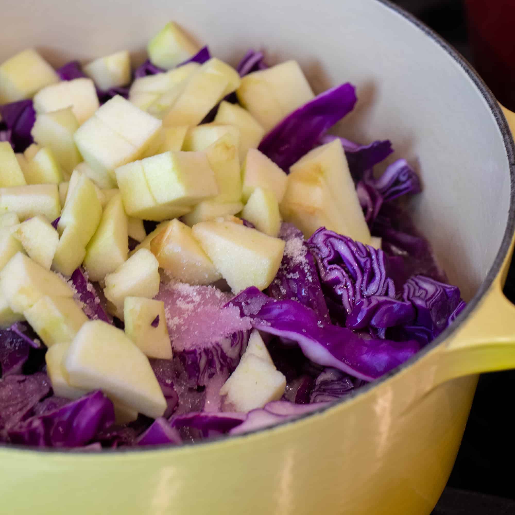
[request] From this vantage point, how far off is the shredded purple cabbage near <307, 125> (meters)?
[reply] Roughly 0.397 m.
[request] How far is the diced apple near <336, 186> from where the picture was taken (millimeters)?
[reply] Roughly 368 mm.
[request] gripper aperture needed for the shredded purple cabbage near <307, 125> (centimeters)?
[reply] Roughly 1.7 cm.
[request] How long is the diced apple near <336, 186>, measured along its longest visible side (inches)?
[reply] Roughly 1.8 in.
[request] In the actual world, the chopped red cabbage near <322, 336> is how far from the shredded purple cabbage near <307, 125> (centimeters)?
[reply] Roughly 12.5 cm.
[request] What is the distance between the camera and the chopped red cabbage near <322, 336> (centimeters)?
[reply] Roughly 30.8 cm.
